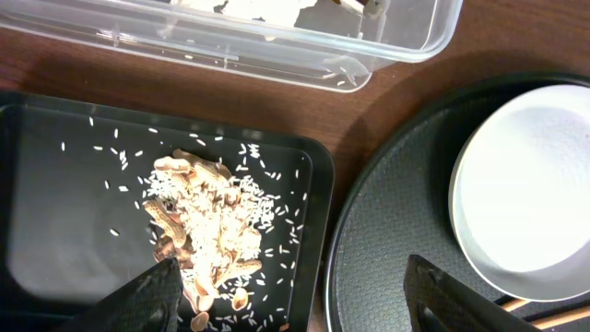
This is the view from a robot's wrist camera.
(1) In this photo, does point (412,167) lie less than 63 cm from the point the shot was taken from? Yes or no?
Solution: Yes.
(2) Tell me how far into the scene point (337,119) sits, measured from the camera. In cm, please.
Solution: 26 cm.
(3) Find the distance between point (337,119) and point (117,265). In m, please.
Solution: 0.22 m.
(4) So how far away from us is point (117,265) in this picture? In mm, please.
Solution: 245 mm.
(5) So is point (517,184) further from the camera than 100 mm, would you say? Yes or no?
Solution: Yes.
